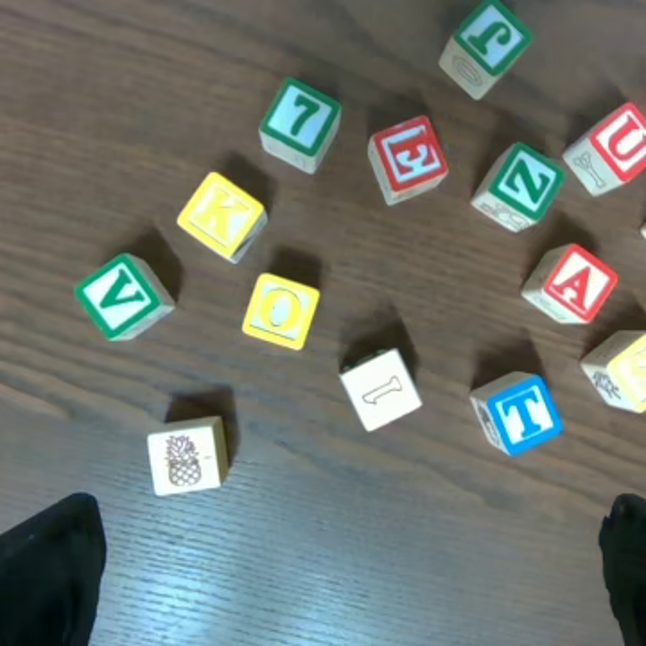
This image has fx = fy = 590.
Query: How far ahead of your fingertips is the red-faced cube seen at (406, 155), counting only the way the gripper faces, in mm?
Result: roughly 215 millimetres
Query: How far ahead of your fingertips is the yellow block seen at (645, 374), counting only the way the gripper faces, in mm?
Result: roughly 175 millimetres
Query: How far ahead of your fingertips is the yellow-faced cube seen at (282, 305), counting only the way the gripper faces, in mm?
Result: roughly 178 millimetres
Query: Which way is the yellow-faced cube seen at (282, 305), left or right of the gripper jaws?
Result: left
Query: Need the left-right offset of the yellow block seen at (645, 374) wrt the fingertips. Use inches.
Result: 6 inches right
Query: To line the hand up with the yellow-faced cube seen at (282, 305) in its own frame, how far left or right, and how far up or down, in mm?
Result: 31 millimetres left and 40 millimetres down
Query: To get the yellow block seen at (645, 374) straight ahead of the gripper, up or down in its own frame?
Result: down
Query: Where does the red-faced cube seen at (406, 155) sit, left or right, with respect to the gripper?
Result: right
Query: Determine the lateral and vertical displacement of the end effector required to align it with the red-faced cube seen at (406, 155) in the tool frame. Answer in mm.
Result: 28 millimetres right and 22 millimetres up
